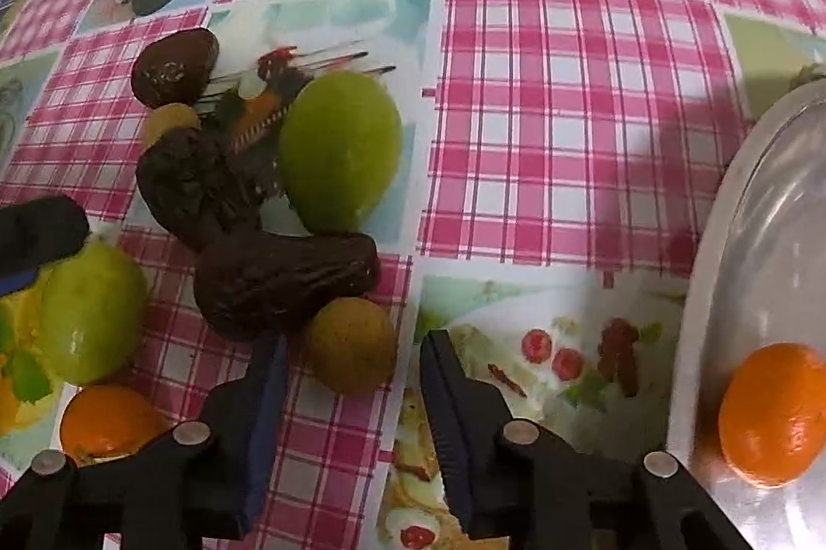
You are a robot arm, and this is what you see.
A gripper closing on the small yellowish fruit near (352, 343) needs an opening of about 2.6 cm.
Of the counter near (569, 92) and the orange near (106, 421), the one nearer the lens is the orange.
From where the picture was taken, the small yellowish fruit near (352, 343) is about 12.2 cm away.
